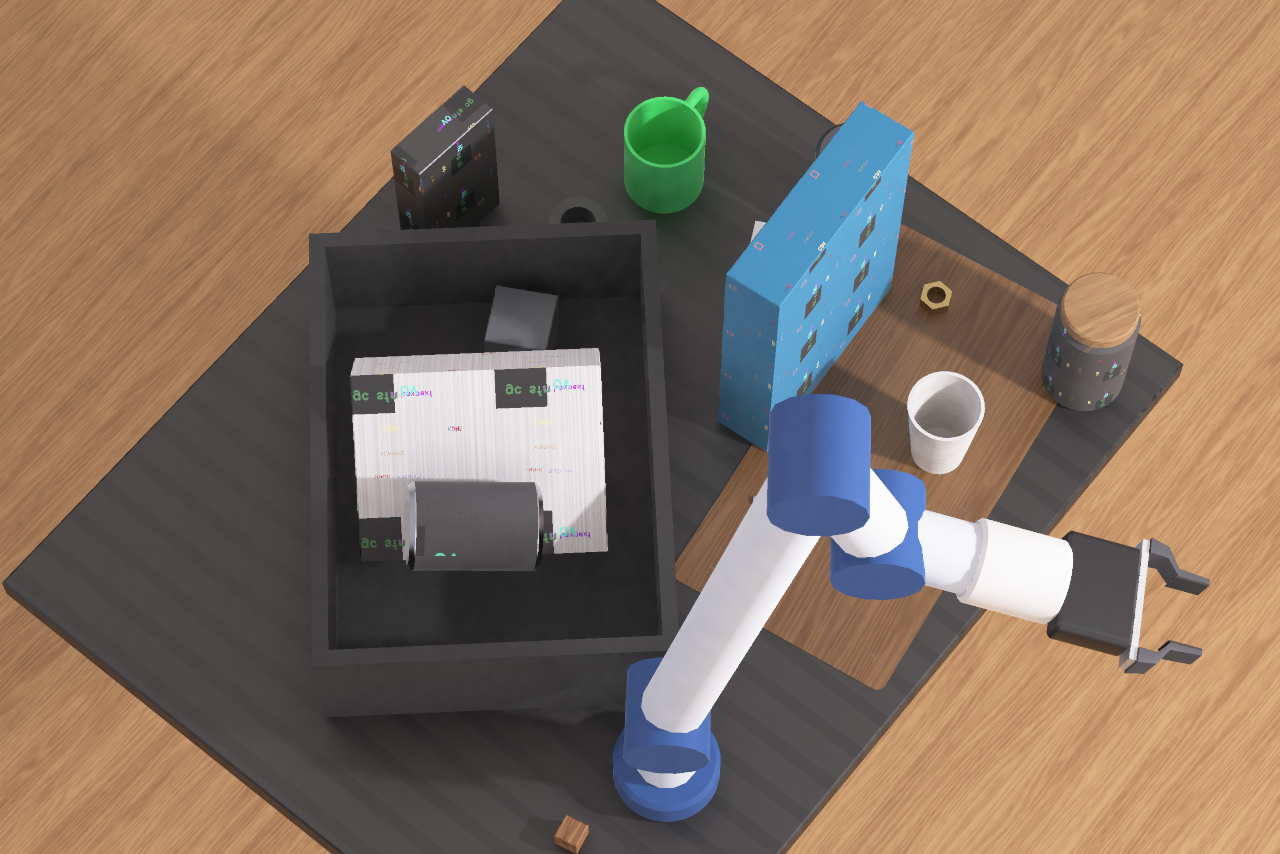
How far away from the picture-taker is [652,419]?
285.2 cm

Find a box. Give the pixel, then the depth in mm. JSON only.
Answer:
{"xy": [481, 438], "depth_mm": 2841}

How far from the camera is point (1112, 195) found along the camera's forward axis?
13.259 feet

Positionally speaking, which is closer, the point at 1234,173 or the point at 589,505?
the point at 589,505

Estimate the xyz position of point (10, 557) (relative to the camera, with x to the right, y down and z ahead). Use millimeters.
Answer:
(-713, 148, 3838)

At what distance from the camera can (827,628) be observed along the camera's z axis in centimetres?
290.0

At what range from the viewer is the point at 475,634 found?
2.89 metres

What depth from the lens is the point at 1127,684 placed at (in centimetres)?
377.7

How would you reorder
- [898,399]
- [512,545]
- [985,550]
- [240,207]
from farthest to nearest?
[240,207], [898,399], [512,545], [985,550]

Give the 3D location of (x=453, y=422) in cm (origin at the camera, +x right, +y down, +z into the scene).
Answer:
(-15.6, -0.4, 283.7)

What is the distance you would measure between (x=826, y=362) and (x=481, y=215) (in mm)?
345

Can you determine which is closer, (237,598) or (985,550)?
(985,550)

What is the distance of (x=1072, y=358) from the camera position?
290.2 centimetres

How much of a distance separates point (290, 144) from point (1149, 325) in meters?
1.04

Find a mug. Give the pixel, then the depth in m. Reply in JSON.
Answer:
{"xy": [666, 152], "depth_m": 3.095}

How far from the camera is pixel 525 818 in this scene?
2828mm

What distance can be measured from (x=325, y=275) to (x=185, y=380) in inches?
41.42

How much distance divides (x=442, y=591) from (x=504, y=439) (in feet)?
0.52

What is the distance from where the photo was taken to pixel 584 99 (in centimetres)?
312.3
